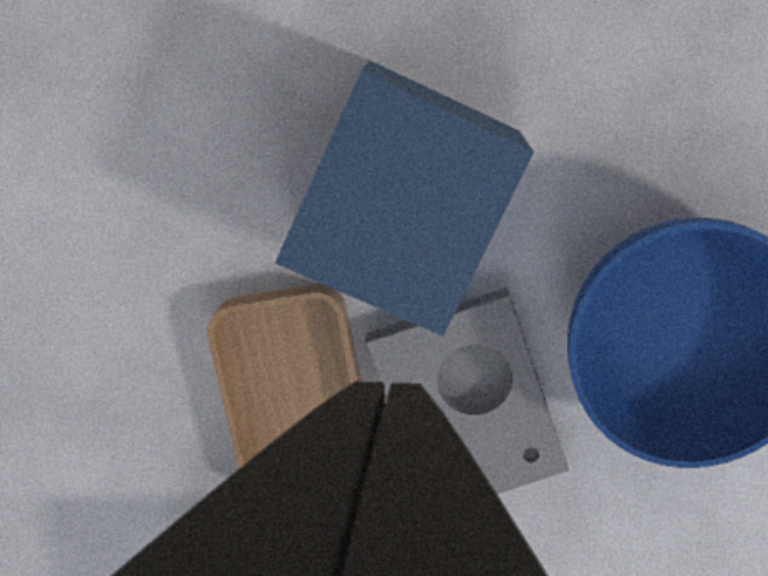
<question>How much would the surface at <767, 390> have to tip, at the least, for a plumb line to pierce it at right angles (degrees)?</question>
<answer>68</answer>
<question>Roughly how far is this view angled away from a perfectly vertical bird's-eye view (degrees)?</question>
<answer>18</answer>
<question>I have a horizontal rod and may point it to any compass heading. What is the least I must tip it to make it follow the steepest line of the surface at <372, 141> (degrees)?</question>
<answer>0</answer>
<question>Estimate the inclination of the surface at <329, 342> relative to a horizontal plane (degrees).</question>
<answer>0</answer>
